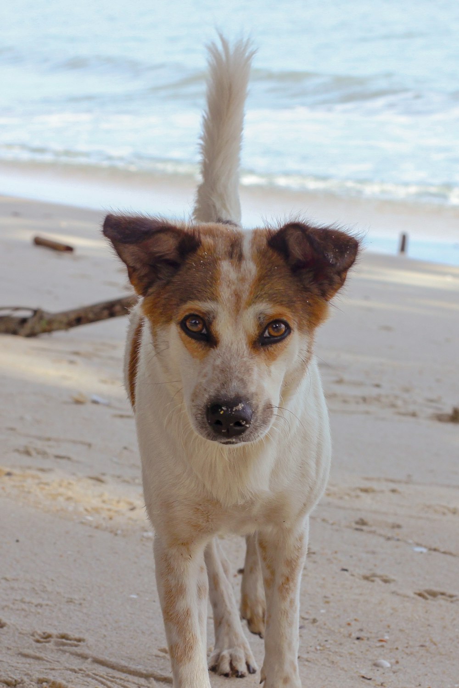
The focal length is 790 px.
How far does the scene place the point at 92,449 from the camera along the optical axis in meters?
4.17

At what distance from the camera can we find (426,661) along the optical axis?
2754 mm

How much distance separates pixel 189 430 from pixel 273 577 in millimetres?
577

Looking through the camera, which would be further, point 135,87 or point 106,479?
point 135,87

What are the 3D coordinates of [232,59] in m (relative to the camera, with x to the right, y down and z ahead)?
(0.01, -1.18, 3.29)

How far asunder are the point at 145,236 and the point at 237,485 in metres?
0.78

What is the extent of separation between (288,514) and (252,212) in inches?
380

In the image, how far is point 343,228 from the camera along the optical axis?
2.39 meters

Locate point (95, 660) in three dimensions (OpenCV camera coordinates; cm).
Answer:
(-44, 105, 262)

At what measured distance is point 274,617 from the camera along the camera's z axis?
8.21ft

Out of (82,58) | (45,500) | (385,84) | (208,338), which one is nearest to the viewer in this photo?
(208,338)

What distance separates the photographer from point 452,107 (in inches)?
789

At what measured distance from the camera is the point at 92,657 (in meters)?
2.64

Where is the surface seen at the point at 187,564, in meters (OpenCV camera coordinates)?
(-0.13, 0.66, 2.38)

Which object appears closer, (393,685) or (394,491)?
(393,685)

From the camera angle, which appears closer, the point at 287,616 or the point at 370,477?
the point at 287,616

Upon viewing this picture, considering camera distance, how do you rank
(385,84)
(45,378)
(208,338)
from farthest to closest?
(385,84)
(45,378)
(208,338)

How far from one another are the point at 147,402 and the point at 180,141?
55.7 feet

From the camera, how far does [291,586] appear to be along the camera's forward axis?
2.50 meters

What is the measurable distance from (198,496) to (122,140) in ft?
59.2

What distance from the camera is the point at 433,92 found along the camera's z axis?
21.2 m

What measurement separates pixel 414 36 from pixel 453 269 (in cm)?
2019

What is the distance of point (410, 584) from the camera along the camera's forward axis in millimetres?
3211
